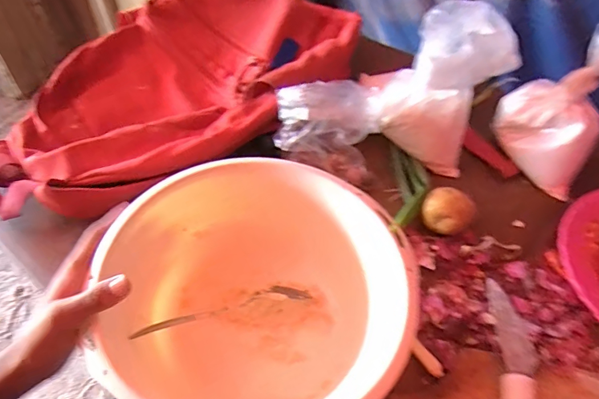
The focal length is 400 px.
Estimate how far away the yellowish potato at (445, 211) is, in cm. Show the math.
Edges: (420, 211), (477, 211)
True size ≈ 6.0 cm
Apparent size = 477 - 420 = 57 px
Depth = focal length × true size / apparent size = 400 × 6.0 / 57 = 42.1 cm
